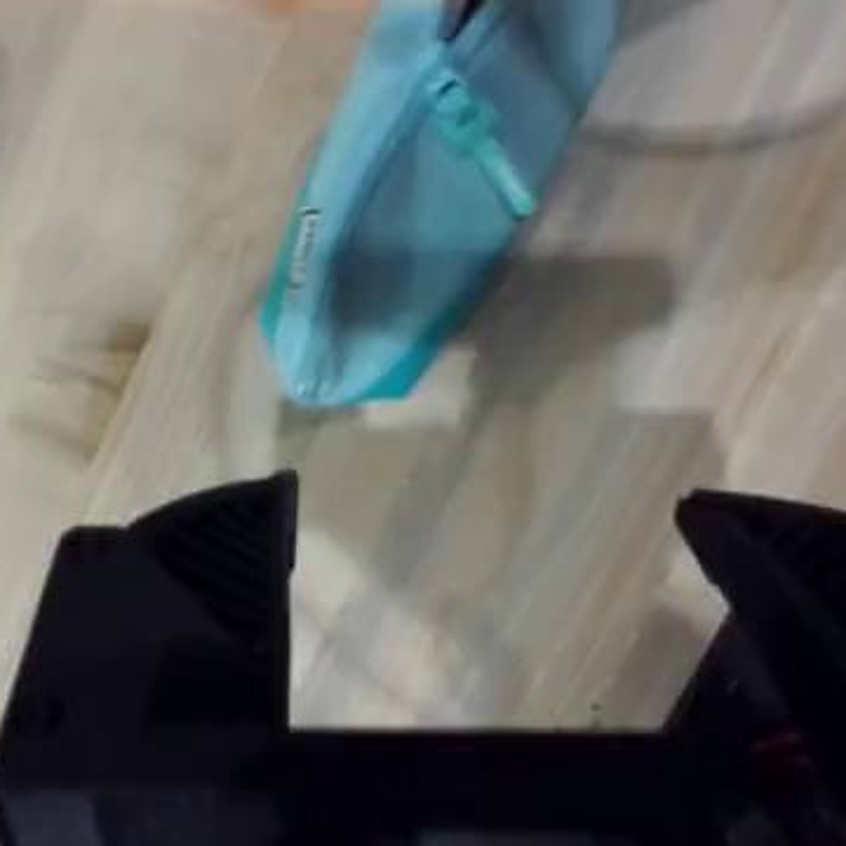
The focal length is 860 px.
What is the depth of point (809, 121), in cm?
35.7
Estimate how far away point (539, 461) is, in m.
0.38
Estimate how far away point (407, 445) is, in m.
0.39
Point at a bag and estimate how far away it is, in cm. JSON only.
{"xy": [459, 113], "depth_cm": 28.9}
